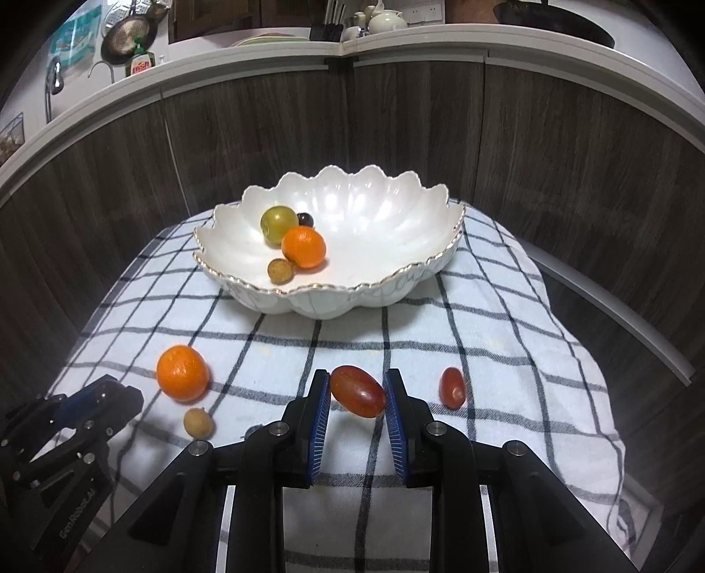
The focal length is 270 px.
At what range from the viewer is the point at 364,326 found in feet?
0.763

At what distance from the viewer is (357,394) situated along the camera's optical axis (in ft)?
0.364

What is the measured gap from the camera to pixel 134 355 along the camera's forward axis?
0.682 feet

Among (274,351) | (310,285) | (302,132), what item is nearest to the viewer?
(310,285)

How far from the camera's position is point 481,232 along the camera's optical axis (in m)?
0.335

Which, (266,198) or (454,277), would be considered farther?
(266,198)

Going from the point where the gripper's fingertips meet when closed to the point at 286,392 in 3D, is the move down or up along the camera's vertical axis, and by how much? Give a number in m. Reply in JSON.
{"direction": "down", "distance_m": 0.029}

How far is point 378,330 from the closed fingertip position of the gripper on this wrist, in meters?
0.102

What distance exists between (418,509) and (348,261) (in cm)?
24.4

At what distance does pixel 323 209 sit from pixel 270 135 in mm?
322

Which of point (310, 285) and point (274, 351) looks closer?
point (310, 285)

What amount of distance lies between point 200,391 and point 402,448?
0.555 feet

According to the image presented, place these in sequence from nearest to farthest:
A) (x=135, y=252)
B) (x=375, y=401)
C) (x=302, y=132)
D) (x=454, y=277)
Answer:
(x=375, y=401) < (x=454, y=277) < (x=135, y=252) < (x=302, y=132)

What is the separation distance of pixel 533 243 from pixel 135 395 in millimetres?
564

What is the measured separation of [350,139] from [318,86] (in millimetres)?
177

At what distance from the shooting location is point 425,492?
127mm

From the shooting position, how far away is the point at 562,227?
1.126ft

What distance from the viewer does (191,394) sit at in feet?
0.549

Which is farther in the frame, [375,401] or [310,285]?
[310,285]

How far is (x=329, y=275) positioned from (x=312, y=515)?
21.7 centimetres

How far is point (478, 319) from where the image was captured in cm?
22.4

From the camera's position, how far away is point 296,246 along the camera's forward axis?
259mm

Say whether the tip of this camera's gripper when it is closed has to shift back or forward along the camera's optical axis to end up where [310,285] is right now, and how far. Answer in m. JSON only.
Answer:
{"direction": "forward", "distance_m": 0.033}

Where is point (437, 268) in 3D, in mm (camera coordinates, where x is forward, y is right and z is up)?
(220, 68, 29)

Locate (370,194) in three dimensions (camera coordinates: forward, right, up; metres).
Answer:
(0.360, 0.021, 0.153)

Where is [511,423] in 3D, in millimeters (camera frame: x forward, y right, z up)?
(150, 106, -82)

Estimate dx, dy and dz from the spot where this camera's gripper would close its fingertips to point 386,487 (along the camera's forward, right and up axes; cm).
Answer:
(0.3, 1.7, -7.2)
